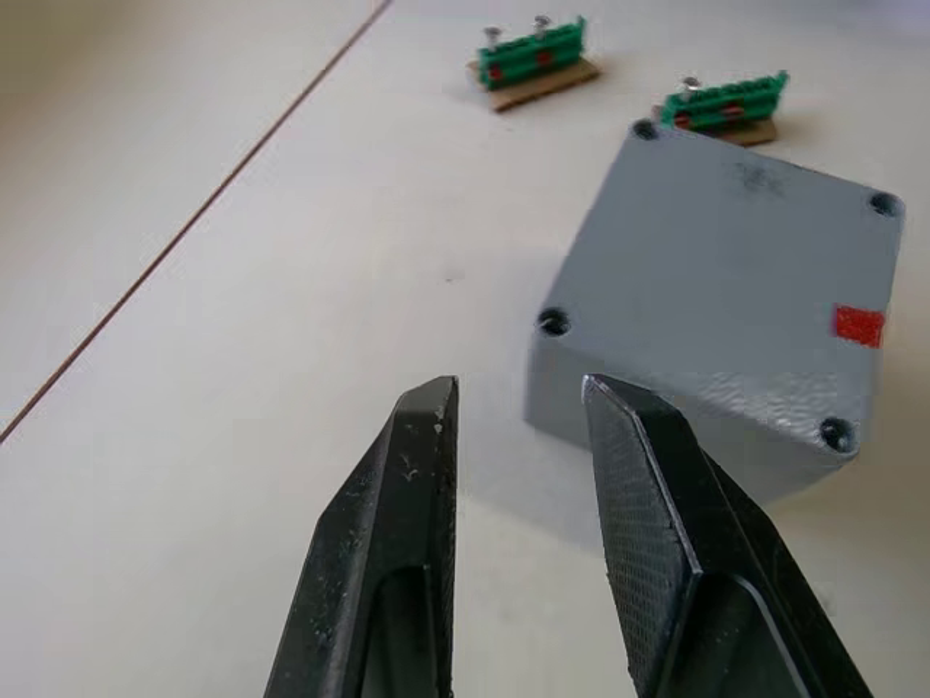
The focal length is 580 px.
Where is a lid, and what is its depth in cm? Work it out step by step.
Pixel: (733, 233)
Edge pixels: (585, 222), (880, 332)
Span in the image = √((880 − 585)² + (332 − 222)²) = 315 px
Real span ≈ 7.2 cm
Depth = focal length × real span / span in the image = 580 × 7.2 / 315 = 13.3 cm
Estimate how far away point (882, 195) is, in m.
0.149
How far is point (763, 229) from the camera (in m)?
0.144
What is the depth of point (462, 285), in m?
0.201
